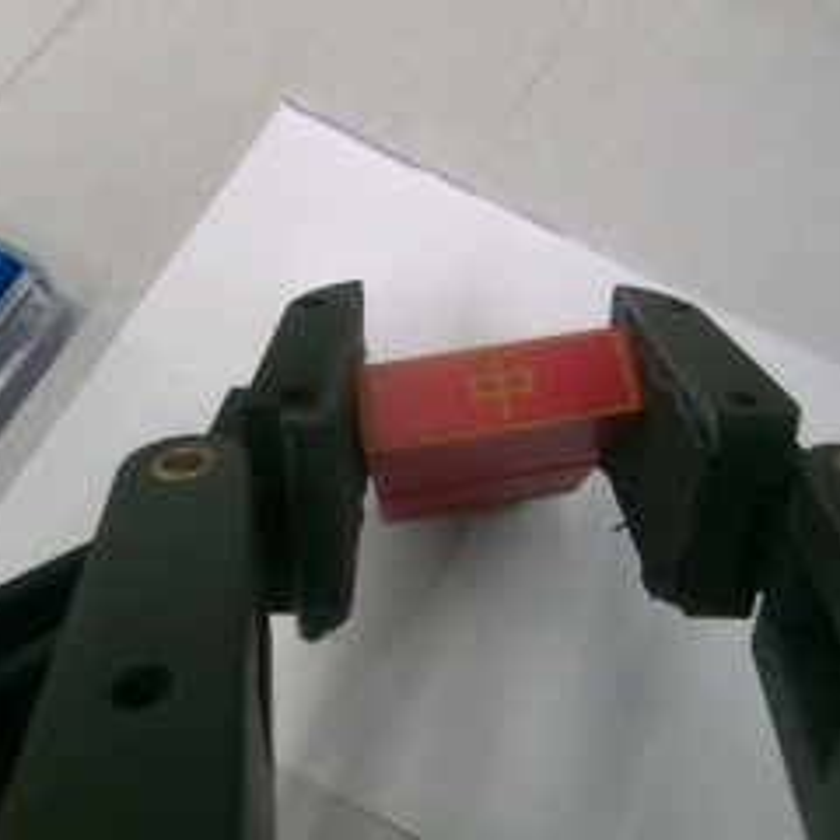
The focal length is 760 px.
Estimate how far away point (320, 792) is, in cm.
11.7
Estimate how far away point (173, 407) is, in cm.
13.4
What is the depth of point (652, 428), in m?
0.084
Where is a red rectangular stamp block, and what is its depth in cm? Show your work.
Position in the image: (498, 421)
Edges: (366, 446), (642, 402)
Apparent size = √((642 - 366)² + (446 - 402)²) = 279 px
Actual size ≈ 3.0 cm
Distance from the camera = focal length · actual size / apparent size = 760 · 3.0 / 279 = 8.2 cm
